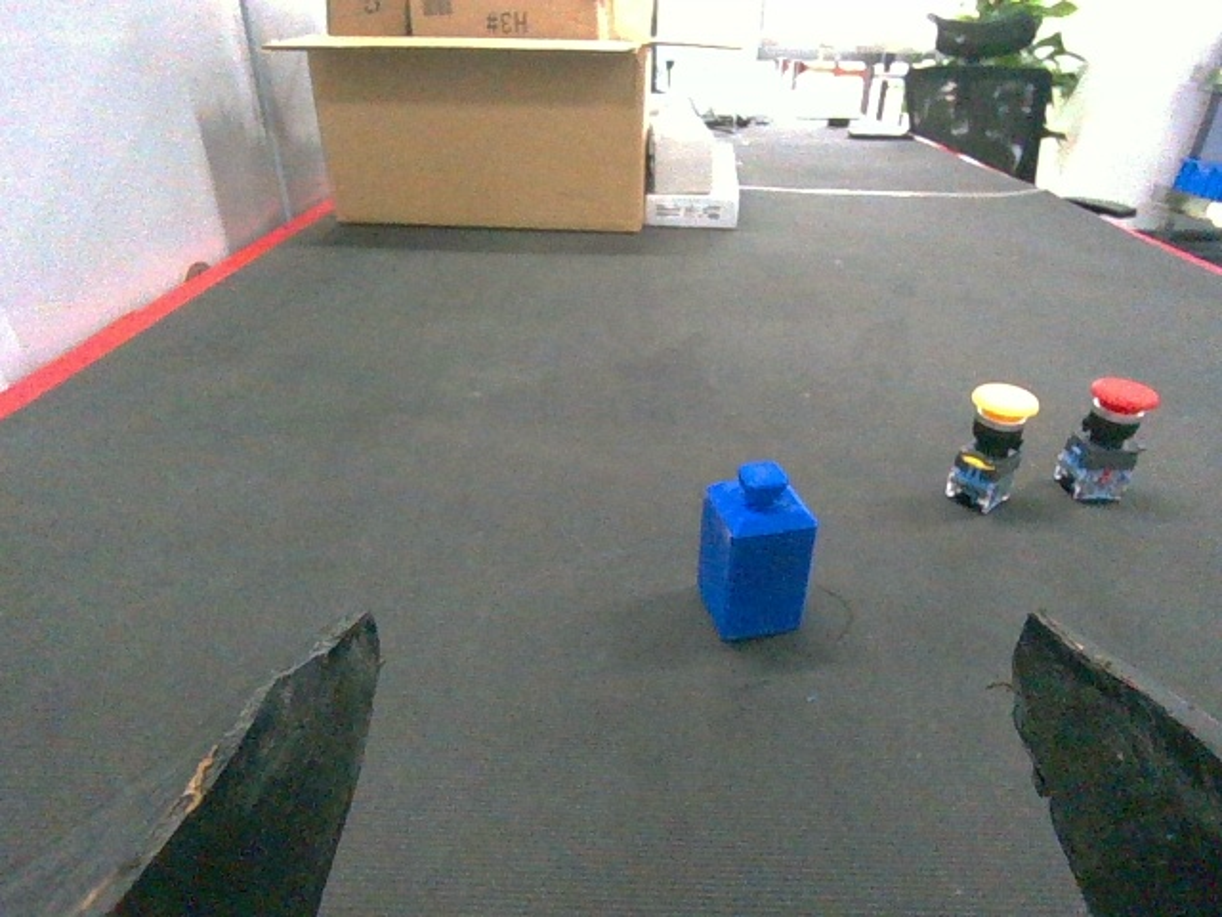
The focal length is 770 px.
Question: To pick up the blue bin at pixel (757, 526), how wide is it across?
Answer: ~5.8cm

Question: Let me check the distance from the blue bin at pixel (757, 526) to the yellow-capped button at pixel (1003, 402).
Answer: ~21.0cm

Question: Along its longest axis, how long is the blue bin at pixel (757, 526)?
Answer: ~9.4cm

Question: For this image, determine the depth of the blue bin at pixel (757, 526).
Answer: ~37.3cm

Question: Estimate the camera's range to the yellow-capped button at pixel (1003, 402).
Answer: ~47.4cm

